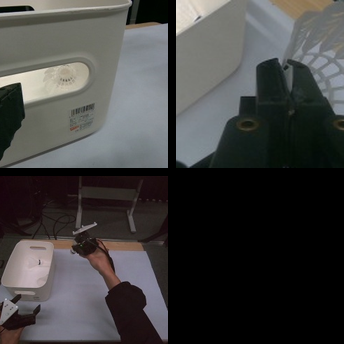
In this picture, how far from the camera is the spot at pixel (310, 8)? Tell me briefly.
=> About 441 mm from the camera.
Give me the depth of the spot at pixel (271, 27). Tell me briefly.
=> Estimated at 390 mm.
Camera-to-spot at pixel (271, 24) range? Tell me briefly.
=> Estimated at 393 mm.
